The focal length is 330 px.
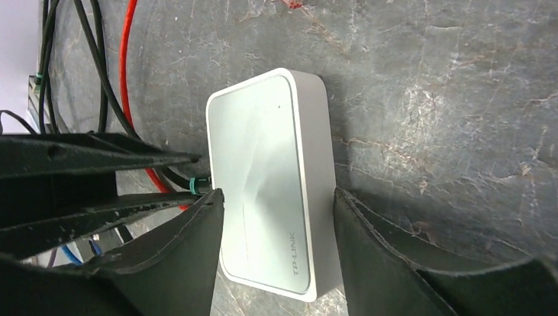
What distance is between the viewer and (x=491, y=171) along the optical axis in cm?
11.0

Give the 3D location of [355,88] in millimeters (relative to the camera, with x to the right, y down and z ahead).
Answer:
(34, -30, 145)

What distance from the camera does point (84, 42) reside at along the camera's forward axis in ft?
1.36

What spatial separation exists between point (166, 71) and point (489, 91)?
0.23 metres

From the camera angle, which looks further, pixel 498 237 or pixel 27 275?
pixel 498 237

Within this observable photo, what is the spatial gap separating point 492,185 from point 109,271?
0.12 meters

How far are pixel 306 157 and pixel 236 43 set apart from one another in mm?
100

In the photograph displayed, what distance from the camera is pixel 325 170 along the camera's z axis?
14.8cm

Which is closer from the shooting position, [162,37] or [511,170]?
[511,170]

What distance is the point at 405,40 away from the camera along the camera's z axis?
12.8 cm

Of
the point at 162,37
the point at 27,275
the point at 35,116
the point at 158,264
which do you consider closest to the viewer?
the point at 27,275

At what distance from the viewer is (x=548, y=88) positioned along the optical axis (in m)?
0.10

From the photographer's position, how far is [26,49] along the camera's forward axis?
2.155 feet

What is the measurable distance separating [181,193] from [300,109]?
117 millimetres

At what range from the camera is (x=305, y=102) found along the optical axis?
0.469ft

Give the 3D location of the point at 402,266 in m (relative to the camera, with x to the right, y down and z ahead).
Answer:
(0.025, 0.022, 0.066)

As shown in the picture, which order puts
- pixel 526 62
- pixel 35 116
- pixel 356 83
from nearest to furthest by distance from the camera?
pixel 526 62, pixel 356 83, pixel 35 116

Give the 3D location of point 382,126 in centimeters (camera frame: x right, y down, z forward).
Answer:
(4.3, -1.3, 13.7)

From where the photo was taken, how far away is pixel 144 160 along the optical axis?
0.20 m

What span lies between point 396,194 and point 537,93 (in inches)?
2.27

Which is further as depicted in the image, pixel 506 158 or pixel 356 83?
pixel 356 83

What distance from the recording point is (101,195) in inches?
9.18

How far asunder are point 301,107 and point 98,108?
1.098ft
